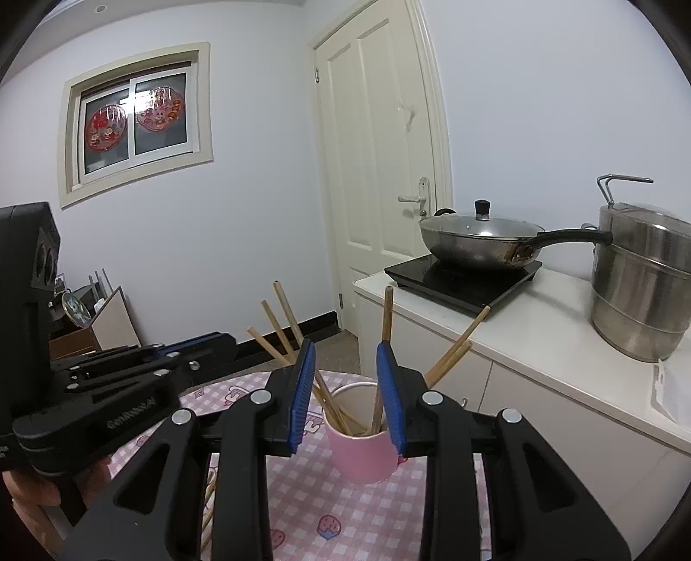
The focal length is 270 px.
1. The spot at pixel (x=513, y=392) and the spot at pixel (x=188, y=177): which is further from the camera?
the spot at pixel (x=188, y=177)
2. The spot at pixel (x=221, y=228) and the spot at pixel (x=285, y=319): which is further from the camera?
the spot at pixel (x=285, y=319)
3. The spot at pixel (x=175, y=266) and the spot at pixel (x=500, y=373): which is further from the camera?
the spot at pixel (x=175, y=266)
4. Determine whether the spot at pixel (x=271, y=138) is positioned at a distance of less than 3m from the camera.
yes
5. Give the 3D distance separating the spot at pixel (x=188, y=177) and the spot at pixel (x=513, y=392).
around 1.62m
